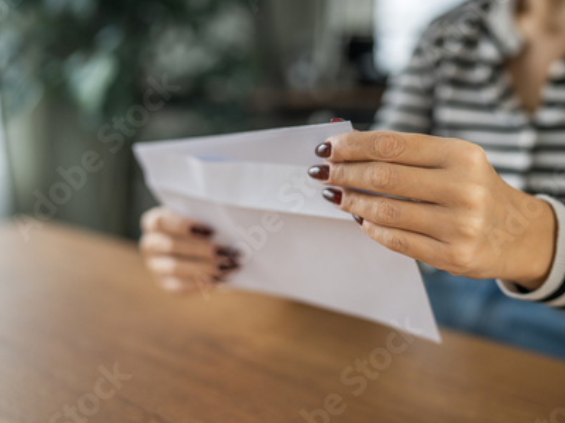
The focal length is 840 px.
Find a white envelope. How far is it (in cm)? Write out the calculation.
Location: (287, 224)
Endpoints: (148, 142), (437, 332)
Size in pixels = √((437 - 148)² + (332 - 142)²) = 346 px
True size ≈ 21.5 cm
Depth = focal length · true size / size in pixels = 840 · 21.5 / 346 = 52.2 cm
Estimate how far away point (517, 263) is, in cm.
46.7
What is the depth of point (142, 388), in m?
0.521
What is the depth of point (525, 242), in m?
0.467
